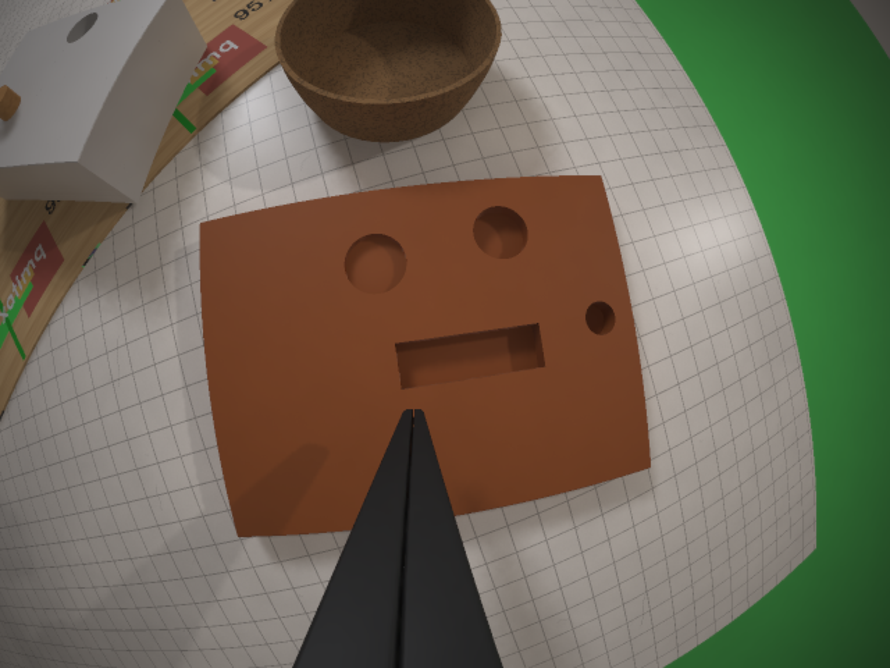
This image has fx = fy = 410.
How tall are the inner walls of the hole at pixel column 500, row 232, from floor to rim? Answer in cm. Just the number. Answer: 0.8
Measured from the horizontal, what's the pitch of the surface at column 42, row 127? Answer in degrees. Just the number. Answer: 0
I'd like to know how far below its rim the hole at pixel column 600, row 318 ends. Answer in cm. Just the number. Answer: 1.1
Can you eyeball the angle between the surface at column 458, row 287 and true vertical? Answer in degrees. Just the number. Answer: 90
